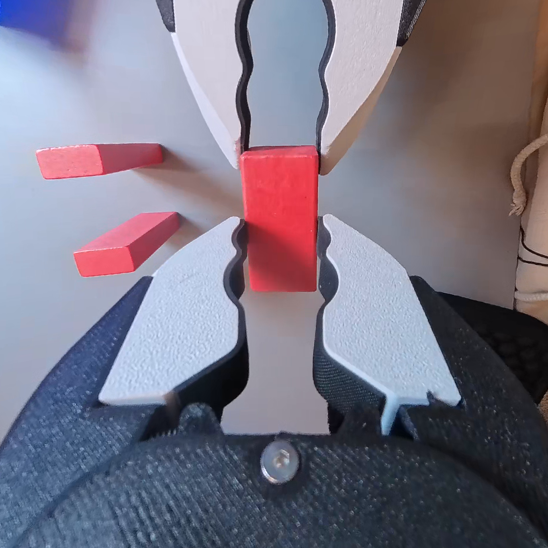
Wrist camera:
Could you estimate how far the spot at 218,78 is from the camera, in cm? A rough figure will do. I'd estimate 11 cm.
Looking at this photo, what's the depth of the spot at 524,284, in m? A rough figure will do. Close to 0.27 m.
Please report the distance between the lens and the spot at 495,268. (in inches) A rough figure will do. It's roughly 11 in from the lens.
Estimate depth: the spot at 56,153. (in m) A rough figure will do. 0.15 m, roughly.
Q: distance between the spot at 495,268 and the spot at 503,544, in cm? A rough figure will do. They're about 28 cm apart.
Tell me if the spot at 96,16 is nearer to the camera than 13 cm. nope
